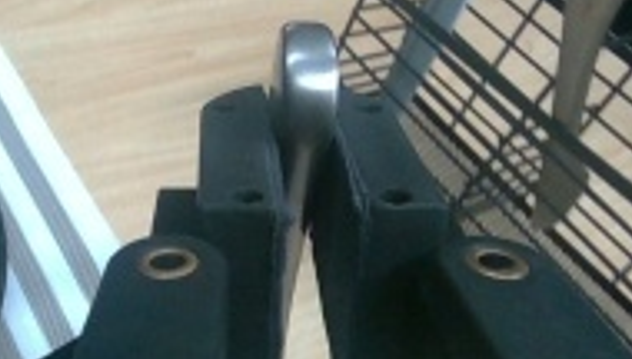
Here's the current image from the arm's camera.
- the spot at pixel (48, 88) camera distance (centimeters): 37
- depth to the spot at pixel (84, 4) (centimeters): 43
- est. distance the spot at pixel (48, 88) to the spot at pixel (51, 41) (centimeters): 4
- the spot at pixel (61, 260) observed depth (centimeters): 31
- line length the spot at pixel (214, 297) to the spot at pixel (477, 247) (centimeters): 3
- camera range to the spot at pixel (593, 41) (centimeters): 23
